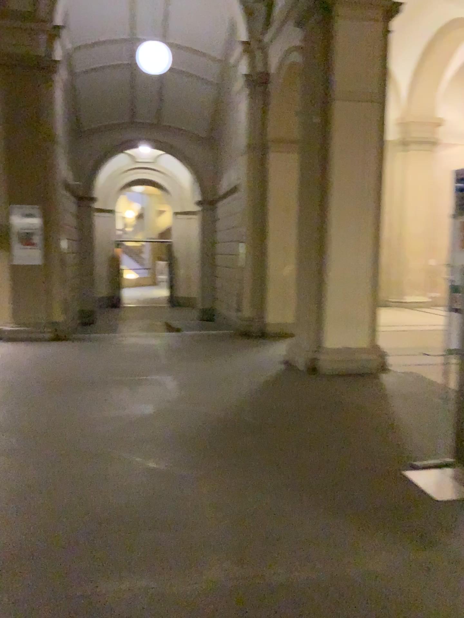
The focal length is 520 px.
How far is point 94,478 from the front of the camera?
3.15 meters

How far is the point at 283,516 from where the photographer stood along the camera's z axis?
2742mm

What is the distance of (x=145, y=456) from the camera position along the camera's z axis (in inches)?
138

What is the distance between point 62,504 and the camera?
283 cm

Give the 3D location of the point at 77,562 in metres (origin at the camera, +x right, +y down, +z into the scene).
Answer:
(-0.69, 1.17, 2.32)

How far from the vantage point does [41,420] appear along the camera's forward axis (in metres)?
4.20

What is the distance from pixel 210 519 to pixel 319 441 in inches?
53.4

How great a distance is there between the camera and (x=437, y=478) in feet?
10.0

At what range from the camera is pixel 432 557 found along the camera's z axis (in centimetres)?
240

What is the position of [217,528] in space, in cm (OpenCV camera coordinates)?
(-7, 115, 261)

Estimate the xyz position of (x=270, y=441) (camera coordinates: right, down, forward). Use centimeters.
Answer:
(29, 103, 382)

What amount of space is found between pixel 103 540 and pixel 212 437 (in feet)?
4.91

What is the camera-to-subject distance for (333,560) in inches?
93.1

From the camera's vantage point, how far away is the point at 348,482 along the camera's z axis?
316 centimetres

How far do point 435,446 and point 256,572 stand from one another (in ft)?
6.69
